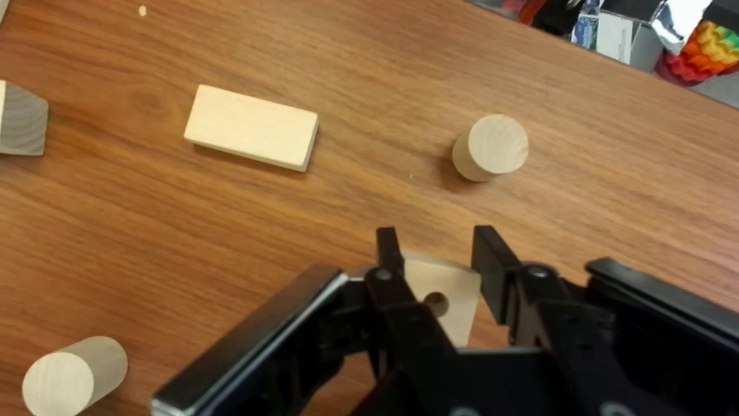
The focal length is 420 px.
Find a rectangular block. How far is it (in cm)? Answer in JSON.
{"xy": [252, 127], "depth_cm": 20.7}
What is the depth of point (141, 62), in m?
0.224
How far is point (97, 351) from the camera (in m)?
0.194
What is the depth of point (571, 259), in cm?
22.4
